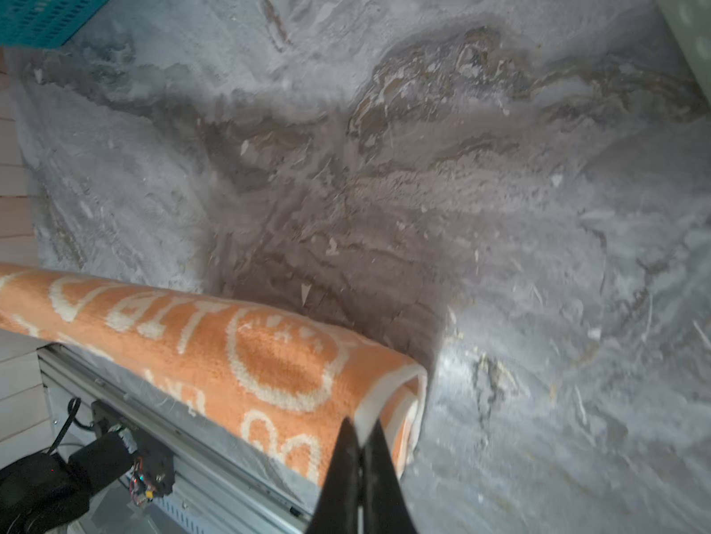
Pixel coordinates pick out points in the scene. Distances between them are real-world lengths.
The estimated distance from the spot at pixel 30,198 to the spot at pixel 543,135 is 71 centimetres.
The z-distance from the camera to the spot at pixel 244,247 is 29 centimetres.
From the spot at pixel 154,236 to the spot at pixel 528,172 it is 38 centimetres.
Taking depth into account, the spot at pixel 92,236 and the spot at pixel 673,65 are 58 centimetres apart.
